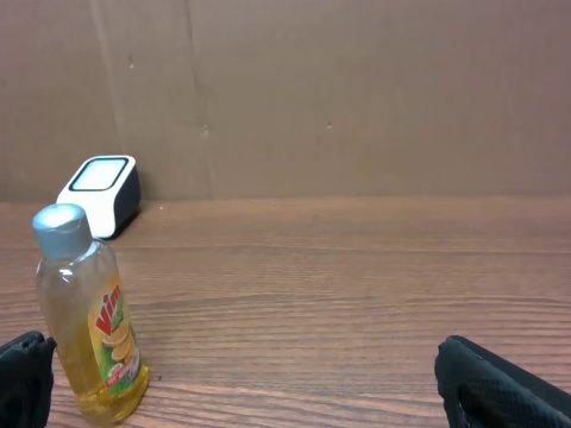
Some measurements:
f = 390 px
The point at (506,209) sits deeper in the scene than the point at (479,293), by 6.3 inches.
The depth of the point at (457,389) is 3.5 inches.
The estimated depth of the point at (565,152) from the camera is 22.9 inches.
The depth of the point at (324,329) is 14.2 inches.
